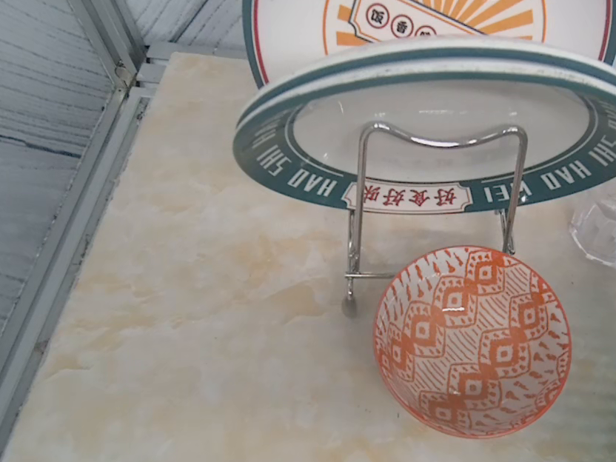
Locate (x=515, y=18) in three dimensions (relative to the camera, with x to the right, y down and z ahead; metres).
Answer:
(0.116, -0.108, 0.278)

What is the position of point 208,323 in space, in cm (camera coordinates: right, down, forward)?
(-6.4, 6.2, 35.8)

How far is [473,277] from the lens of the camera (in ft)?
1.006

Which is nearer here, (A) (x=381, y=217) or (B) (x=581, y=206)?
(B) (x=581, y=206)

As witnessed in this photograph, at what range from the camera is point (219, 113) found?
18.48 inches

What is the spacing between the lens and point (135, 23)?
0.544 metres

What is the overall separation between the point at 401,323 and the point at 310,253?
9.8 centimetres

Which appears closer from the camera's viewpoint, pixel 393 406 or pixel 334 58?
pixel 334 58

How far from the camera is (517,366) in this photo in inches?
11.36

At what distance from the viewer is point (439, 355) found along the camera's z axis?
0.309m

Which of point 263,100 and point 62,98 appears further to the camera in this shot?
point 62,98

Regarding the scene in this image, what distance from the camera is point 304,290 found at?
36.2 centimetres

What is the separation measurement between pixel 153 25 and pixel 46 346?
0.958 ft

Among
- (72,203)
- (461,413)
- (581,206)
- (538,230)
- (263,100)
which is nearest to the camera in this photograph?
(263,100)

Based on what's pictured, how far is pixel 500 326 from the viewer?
0.305 m

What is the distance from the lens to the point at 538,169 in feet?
0.928

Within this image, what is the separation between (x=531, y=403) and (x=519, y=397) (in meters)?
0.016

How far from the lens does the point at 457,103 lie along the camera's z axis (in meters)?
0.232

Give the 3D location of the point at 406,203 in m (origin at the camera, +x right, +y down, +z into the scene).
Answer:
(0.069, -0.016, 0.343)

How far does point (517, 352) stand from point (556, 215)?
0.424 feet

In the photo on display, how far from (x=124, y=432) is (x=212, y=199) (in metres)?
0.171

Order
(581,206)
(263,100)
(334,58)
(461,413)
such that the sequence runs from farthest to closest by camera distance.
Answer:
1. (581,206)
2. (461,413)
3. (263,100)
4. (334,58)

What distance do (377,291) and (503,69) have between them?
0.211 metres
